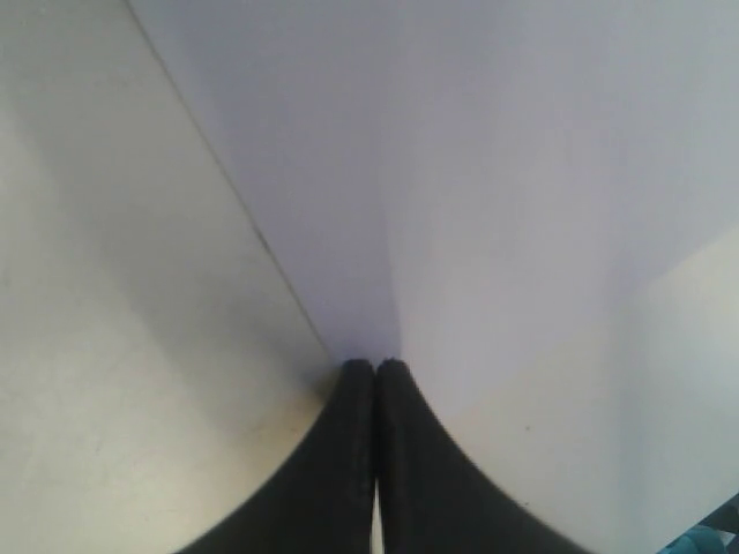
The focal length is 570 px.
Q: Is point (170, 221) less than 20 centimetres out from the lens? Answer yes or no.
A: Yes.
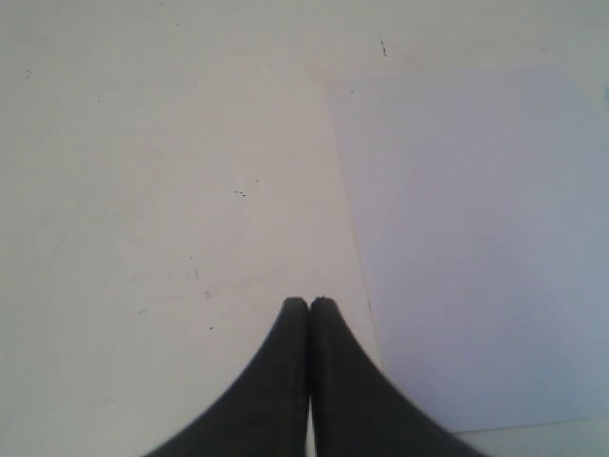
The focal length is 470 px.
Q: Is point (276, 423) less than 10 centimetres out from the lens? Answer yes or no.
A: Yes.
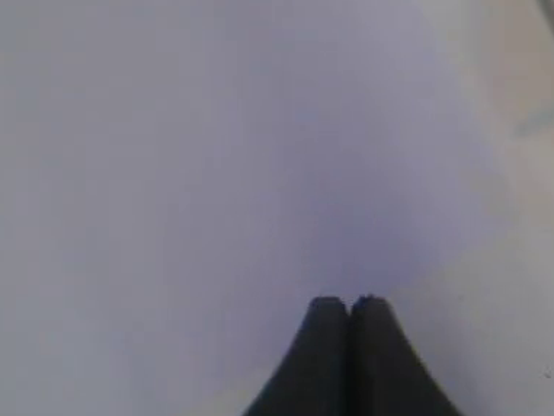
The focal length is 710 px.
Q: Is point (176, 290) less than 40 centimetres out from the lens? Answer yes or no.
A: Yes.
